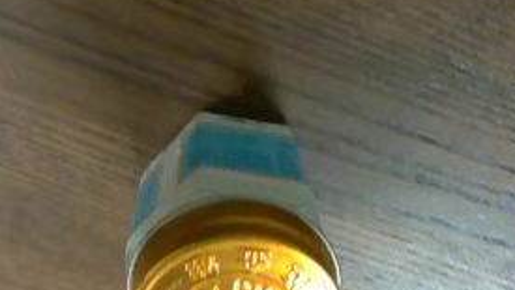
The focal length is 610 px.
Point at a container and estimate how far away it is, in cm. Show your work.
Location: (231, 261)
Edge pixels: (130, 289), (320, 225)
Size in the image = √((320 - 130)² + (289 - 225)²) = 200 px
Physical size ≈ 3.5 cm
Distance = focal length × physical size / size in the image = 610 × 3.5 / 200 = 10.7 cm
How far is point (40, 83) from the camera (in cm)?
14.6
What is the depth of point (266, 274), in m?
0.103
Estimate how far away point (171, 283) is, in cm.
10.2
